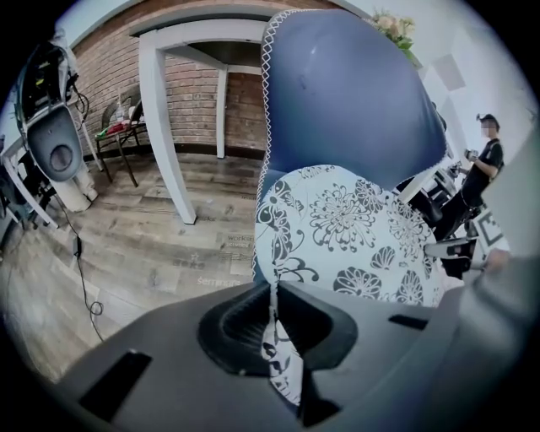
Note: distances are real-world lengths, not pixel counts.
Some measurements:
The spot at x=184, y=144 and the spot at x=170, y=259 are 110cm apart.
The z-distance from the camera to the spot at x=170, y=259 is 61cm.
Looking at the spot at x=268, y=136 and the spot at x=249, y=191, what sits nearer the lens is the spot at x=268, y=136.
A string stretched from the spot at x=249, y=191 to the spot at x=218, y=137 would measure 60cm.
